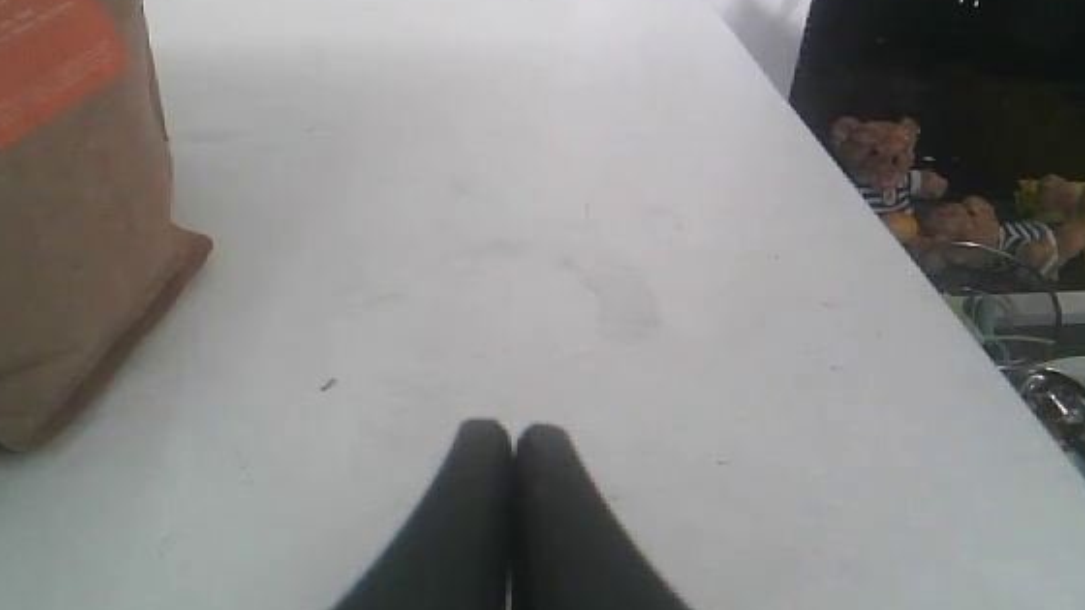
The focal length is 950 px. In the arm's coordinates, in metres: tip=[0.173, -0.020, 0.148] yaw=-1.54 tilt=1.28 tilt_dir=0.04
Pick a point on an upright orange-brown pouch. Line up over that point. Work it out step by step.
Upright orange-brown pouch: at (33, 107)
Spot straight below the gripper: below the picture
Offset right in the picture ≈ -0.144 m
Offset up in the picture ≈ 0.180 m
Picture right, in the arm's axes = (cos(yaw), sin(yaw)) = (cos(-1.54), sin(-1.54)) = (0.031, -1.000)
Picture up, in the arm's axes = (-sin(yaw), cos(yaw)) = (1.000, 0.031)
Move = offset right × picture right + offset up × picture up = -0.144 × (0.031, -1.000) + 0.180 × (1.000, 0.031) = (0.176, 0.150) m
New position = tip + move = (0.173, -0.020) + (0.176, 0.150) = (0.349, 0.130) m
Distance to move = √(0.176² + 0.150²) = 0.231 m
Lined up to begin with (within 0.02 m)? 0.231 ≥ 0.02, so no
